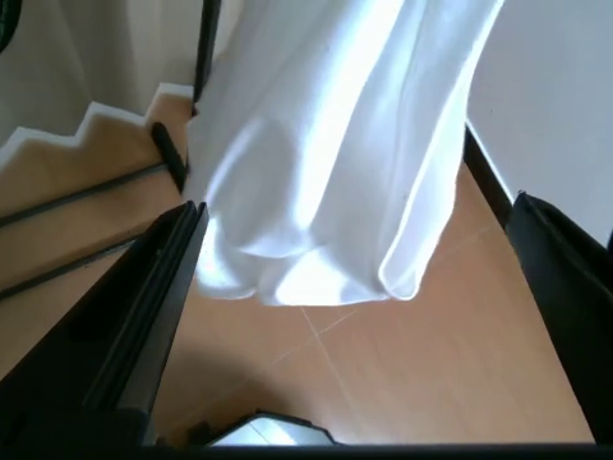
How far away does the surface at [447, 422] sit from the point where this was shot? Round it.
The surface at [447, 422] sits about 1.2 m away.
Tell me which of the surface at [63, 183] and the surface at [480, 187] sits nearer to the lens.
That's the surface at [63, 183].
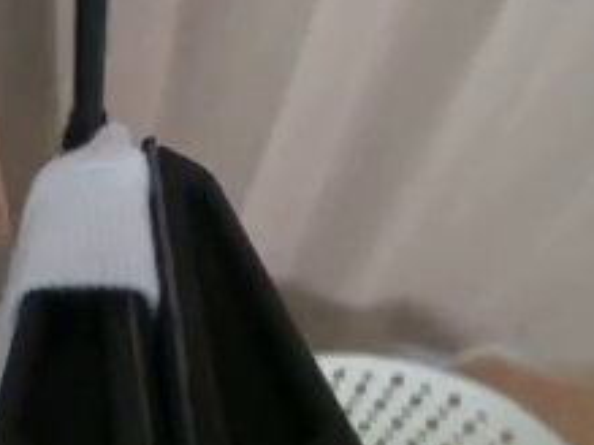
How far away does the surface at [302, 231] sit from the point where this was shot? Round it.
The surface at [302, 231] sits about 1.2 m away.
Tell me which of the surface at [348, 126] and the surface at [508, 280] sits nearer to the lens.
That's the surface at [348, 126].
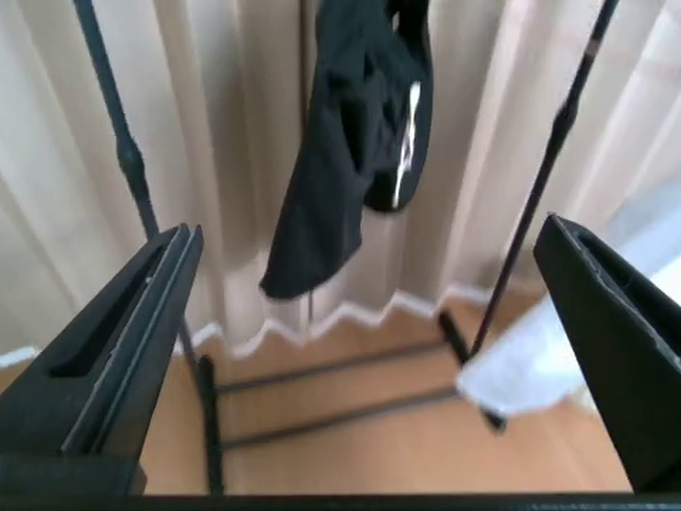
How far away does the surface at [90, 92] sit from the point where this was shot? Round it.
The surface at [90, 92] sits about 0.8 m away.
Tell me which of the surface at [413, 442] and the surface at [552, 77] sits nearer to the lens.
That's the surface at [552, 77].
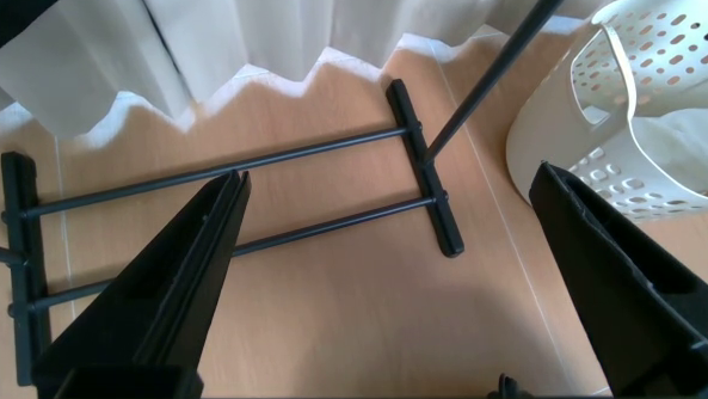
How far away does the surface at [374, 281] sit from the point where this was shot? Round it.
The surface at [374, 281] sits about 0.8 m away.
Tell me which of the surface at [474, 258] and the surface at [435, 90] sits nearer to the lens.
That's the surface at [474, 258].
